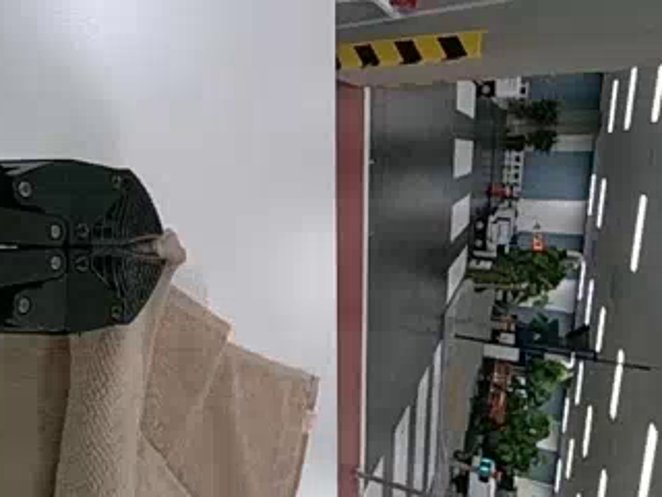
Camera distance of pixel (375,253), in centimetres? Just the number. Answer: 345
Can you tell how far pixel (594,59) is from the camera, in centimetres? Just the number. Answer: 202
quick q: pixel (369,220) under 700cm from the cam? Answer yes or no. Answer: yes
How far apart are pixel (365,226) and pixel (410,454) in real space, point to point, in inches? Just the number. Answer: 129
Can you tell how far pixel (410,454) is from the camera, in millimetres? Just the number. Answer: 5178
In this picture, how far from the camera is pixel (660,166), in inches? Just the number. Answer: 255
